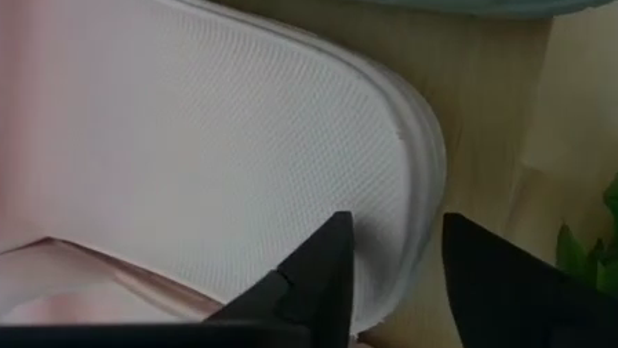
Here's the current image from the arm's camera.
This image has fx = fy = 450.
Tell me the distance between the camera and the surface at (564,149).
About 234 mm.
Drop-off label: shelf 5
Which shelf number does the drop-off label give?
Shelf 5
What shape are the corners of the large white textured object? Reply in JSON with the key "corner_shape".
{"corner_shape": "rounded"}
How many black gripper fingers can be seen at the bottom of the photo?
Two fingers
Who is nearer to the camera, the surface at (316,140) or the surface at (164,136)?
The surface at (316,140).
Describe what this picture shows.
A black two-fingered gripper is held over a large pale, textured object with a rounded end on a wooden surface, with pink material at the left and green leaves at the right edge.
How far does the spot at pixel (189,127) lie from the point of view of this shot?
About 138 mm.
